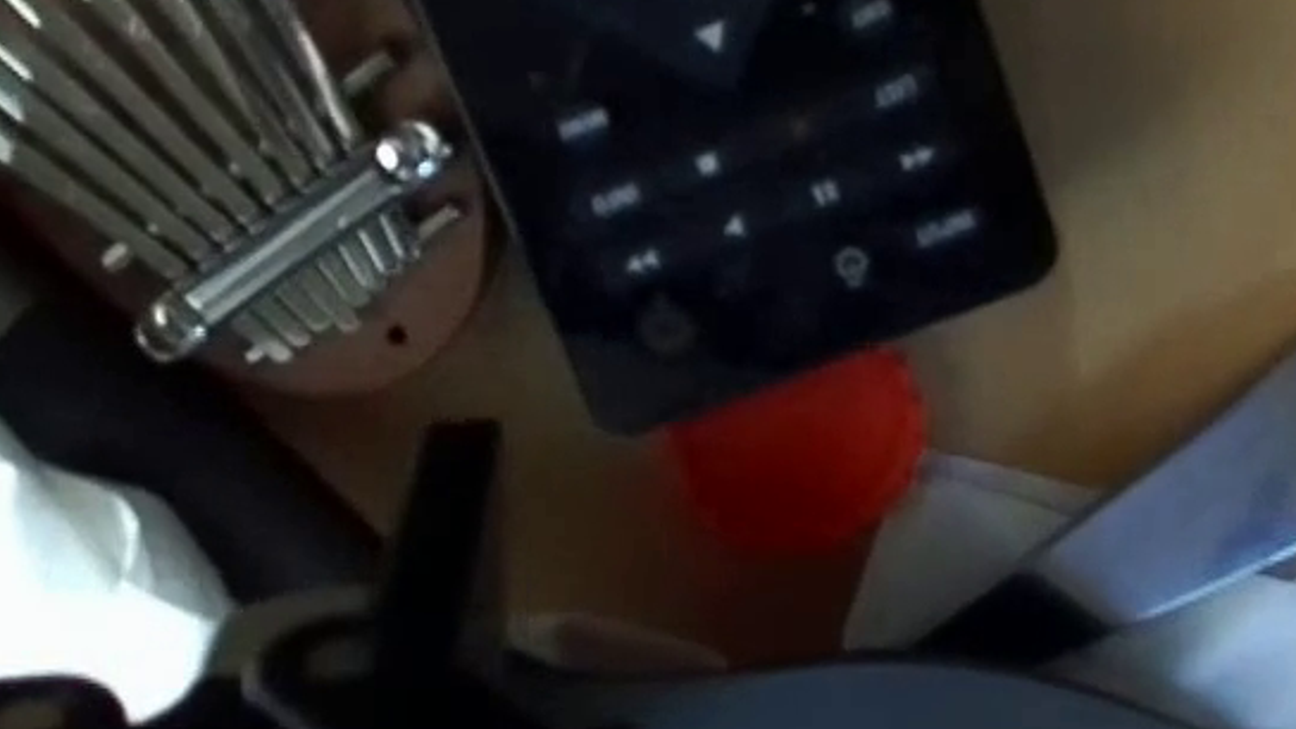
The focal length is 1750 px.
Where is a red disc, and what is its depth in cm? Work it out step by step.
Location: (794, 460)
Edge pixels: (697, 510), (925, 420)
Span in pixels = √((925 − 697)² + (510 − 420)²) = 245 px
Physical span ≈ 3.0 cm
Distance from the camera = focal length × physical span ÷ span in pixels = 1750 × 3.0 ÷ 245 = 21.4 cm
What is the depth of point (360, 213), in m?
0.190
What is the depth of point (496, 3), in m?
0.180
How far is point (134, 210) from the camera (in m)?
0.192
